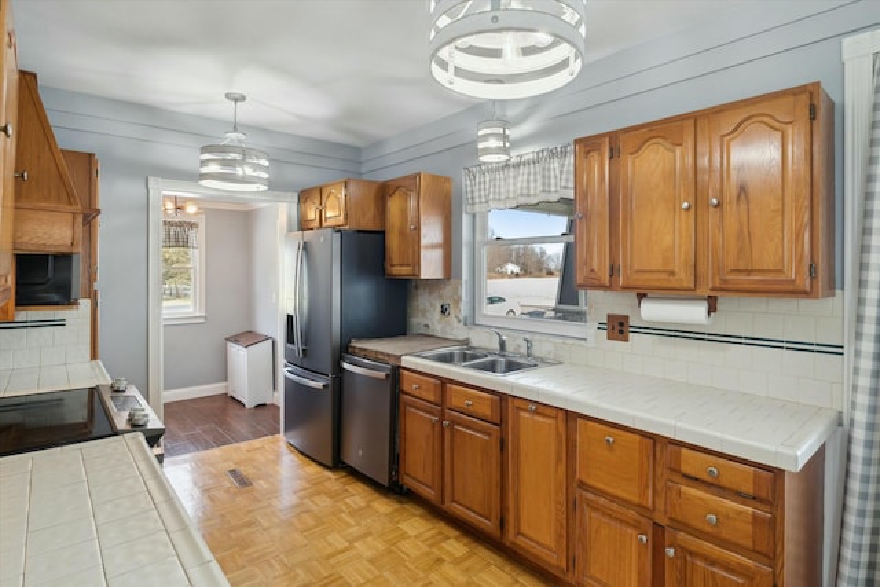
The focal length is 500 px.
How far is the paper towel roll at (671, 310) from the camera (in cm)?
224.8
